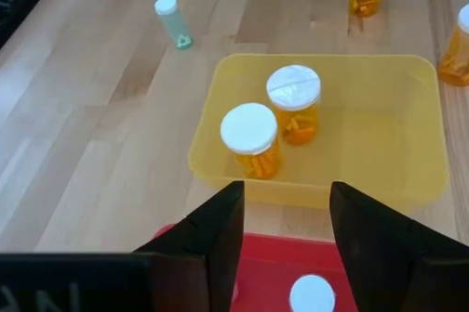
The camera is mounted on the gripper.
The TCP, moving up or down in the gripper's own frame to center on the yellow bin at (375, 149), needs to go 4.4cm down.
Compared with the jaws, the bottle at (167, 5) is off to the left.
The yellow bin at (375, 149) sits 20.4cm from the gripper's fingertips.
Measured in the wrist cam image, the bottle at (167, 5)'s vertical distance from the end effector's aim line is 9.4cm up.
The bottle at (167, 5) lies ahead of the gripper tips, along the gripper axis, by 29.0cm.
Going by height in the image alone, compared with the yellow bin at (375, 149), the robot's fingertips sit lower.
